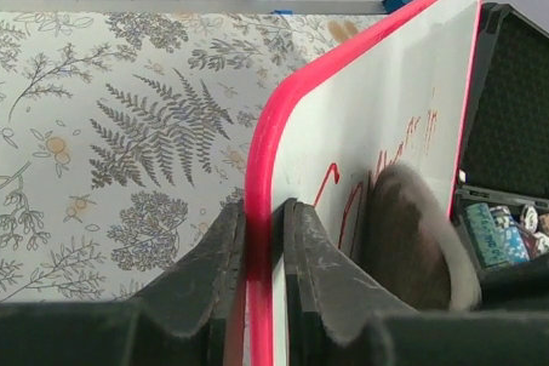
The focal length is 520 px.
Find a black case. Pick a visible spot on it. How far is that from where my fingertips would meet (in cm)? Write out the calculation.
Where the fingertips would meet: pixel (271, 216), depth ≈ 14.9 cm
Black case: pixel (535, 84), depth ≈ 66.9 cm
Ahead = object depth - fingertip depth = 66.9 - 14.9 = 52.0 cm
Right of the fingertips ≈ 33.3 cm
Down from the fingertips ≈ -10.5 cm
Straight-line distance = √(ahead² + right² + down²) = √(52.0² + 33.3² + (-10.5)²) = 62.6 cm
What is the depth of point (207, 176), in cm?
42.2
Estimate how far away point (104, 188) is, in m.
0.356
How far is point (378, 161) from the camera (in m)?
0.228
